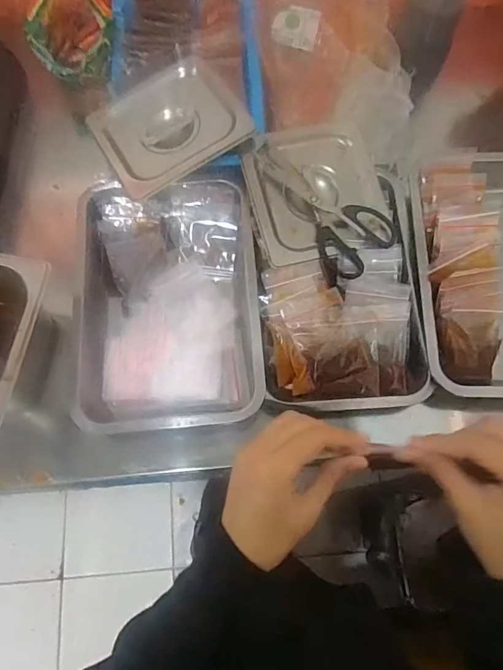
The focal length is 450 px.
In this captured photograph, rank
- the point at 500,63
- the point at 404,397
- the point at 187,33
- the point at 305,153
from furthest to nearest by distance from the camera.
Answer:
the point at 500,63 > the point at 187,33 > the point at 305,153 > the point at 404,397

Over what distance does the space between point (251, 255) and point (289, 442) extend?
0.966 feet

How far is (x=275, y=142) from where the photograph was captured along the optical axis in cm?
54.9

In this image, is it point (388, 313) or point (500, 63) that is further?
point (500, 63)

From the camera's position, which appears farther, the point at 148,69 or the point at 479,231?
the point at 148,69

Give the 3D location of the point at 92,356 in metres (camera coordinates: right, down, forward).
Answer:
(-0.185, 0.025, 0.523)

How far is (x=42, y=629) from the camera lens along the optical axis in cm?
117.0

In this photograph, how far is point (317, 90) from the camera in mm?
615

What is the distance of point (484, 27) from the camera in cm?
65.9

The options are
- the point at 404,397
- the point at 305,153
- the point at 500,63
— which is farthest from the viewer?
the point at 500,63

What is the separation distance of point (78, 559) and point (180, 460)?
968mm

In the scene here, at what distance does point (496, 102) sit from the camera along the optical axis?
695mm

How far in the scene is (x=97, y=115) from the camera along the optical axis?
57.5cm

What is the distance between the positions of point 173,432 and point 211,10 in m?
0.571

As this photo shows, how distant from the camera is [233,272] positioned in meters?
0.551

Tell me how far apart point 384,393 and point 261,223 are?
0.241 meters

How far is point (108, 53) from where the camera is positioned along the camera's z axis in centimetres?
60.8

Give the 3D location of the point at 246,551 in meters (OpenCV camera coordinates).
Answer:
(-0.003, 0.138, 0.284)

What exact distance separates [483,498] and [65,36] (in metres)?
0.764

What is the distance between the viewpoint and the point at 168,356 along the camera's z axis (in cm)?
52.7

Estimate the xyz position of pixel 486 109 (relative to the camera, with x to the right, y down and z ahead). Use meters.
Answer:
(0.370, -0.357, 0.705)

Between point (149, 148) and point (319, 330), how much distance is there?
308 mm

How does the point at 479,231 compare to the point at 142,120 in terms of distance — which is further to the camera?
the point at 142,120
